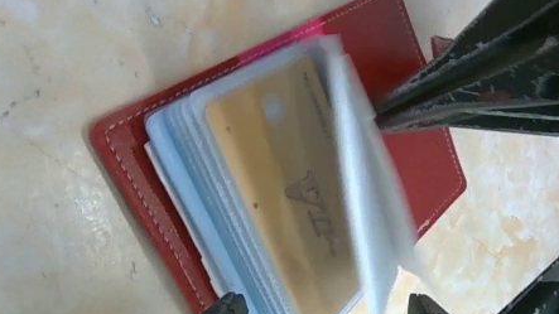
Operator: Should someone behind the camera, looking the same way, grab the red wallet with their right or left hand to avoid reaching across their body?
Robot: right
Operator: If the image were displayed upside down on a monitor, which of the gold-tan card near (270, 117) or the red wallet would a viewer see further up the screen?
Robot: the gold-tan card
Operator: Is more or less of the red wallet found on the photo's left half than on its right half?
Robot: less
